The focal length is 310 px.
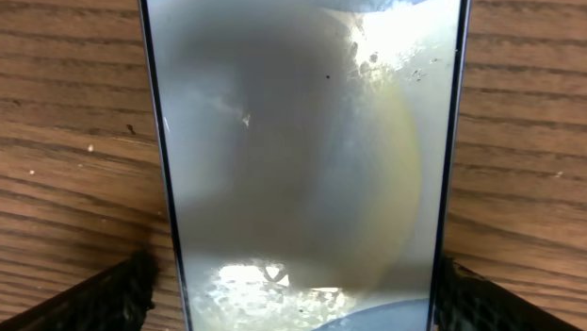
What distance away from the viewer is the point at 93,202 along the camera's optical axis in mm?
91

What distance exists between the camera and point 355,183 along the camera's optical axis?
88mm

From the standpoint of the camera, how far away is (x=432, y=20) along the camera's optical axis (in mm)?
77

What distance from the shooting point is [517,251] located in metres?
0.10

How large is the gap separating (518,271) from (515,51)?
2.67 inches

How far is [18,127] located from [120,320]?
6.1 cm

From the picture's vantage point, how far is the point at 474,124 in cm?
8.5

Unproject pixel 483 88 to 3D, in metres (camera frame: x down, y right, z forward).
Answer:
(-0.021, 0.052, 0.083)

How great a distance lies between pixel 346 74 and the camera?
0.08 meters

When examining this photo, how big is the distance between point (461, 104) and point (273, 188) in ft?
0.19

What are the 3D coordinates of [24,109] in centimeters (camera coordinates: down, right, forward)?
(-1.5, -7.5, 8.5)

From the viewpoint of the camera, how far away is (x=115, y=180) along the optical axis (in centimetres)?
9.0

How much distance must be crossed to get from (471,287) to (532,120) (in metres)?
0.05

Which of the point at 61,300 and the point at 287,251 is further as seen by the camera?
the point at 287,251

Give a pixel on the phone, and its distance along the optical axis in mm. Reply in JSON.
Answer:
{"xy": [303, 138], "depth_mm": 84}

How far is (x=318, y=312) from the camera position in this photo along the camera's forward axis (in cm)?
9.8

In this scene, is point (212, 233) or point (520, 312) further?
point (212, 233)

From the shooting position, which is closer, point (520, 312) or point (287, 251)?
point (520, 312)
